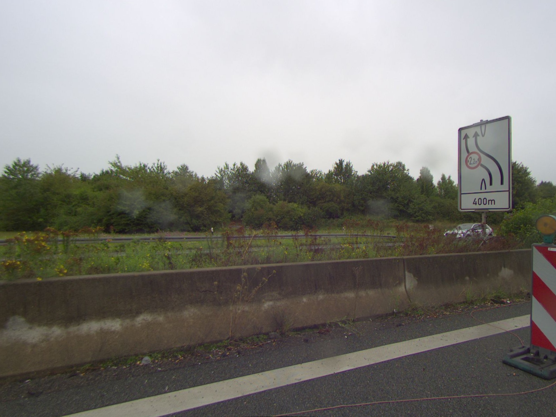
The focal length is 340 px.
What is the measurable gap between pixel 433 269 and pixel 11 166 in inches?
1668

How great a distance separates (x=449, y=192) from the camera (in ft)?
28.0

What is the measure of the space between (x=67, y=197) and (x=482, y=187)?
39.4 meters

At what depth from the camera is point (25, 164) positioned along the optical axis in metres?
35.8

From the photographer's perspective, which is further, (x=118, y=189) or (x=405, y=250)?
(x=118, y=189)

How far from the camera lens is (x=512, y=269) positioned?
3656 mm

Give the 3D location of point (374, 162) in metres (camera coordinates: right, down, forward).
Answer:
(18.62, -8.45, 65.88)

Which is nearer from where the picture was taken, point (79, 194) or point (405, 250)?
point (405, 250)

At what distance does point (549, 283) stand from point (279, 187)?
5539 centimetres

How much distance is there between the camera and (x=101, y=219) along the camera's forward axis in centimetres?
3234

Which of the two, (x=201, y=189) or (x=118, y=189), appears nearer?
(x=118, y=189)

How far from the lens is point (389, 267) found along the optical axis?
5.20 m

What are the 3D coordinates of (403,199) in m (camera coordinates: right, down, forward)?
(22.29, -1.56, 60.61)

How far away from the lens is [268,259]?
16.0ft

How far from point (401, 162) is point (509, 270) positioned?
67.4 metres

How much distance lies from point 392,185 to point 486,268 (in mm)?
60631

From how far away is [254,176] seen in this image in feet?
218

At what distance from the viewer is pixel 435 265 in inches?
225

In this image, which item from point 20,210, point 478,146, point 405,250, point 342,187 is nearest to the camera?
point 405,250

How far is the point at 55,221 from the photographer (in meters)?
32.7

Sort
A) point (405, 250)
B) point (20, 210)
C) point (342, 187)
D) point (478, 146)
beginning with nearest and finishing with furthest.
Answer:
point (405, 250), point (478, 146), point (20, 210), point (342, 187)

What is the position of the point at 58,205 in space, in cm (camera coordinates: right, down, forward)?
(-2286, -34, 3593)

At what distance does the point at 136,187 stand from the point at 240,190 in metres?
32.9
